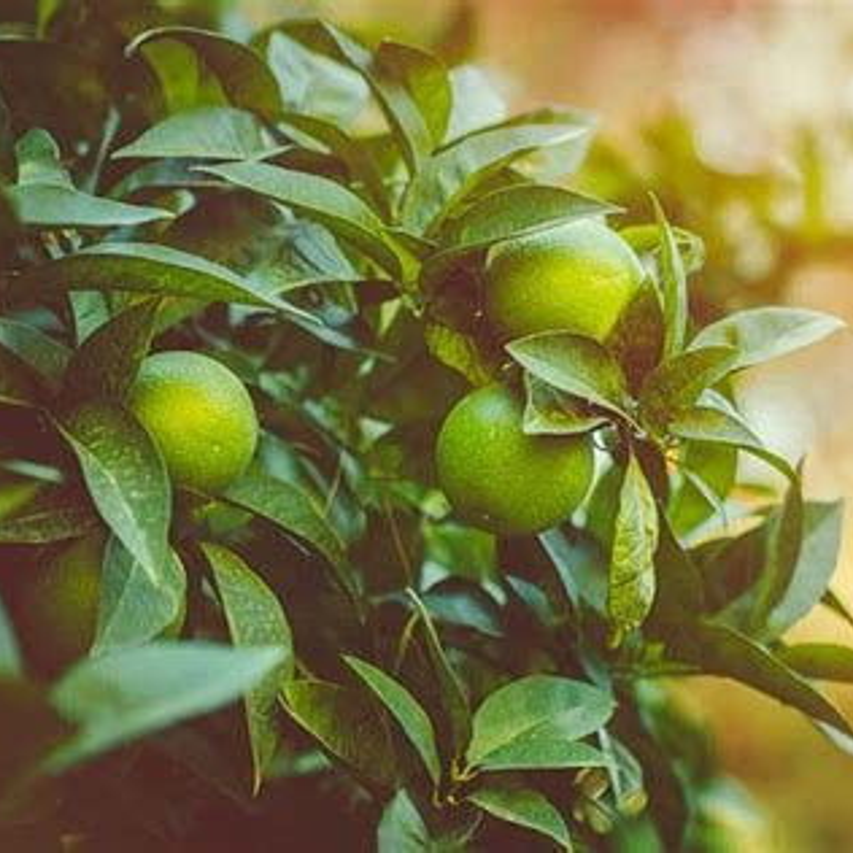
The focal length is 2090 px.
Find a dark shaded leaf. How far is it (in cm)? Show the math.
Pixel: (255, 633)
Edges: (236, 554), (260, 789)
Apparent span = sqrt((260 - 236)^2 + (789 - 554)^2) = 236 px
Actual span: about 8.1 cm
Depth = focal length * actual span / apparent span = 2090 * 8.1 / 236 = 71.7 cm
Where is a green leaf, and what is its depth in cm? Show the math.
Pixel: (149, 276)
Edges: (22, 273), (309, 317)
Apparent span = sqrt((309 - 22)^2 + (317 - 273)^2) = 290 px
Actual span: about 9.5 cm
Depth = focal length * actual span / apparent span = 2090 * 9.5 / 290 = 68.5 cm
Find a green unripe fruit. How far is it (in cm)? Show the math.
Pixel: (68, 606)
Edges: (31, 659), (106, 533)
Apparent span = sqrt((106 - 31)^2 + (659 - 533)^2) = 147 px
Actual span: about 5.0 cm
Depth = focal length * actual span / apparent span = 2090 * 5.0 / 147 = 71.1 cm
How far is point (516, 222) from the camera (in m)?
0.734
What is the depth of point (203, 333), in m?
0.853
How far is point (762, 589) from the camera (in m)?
0.849
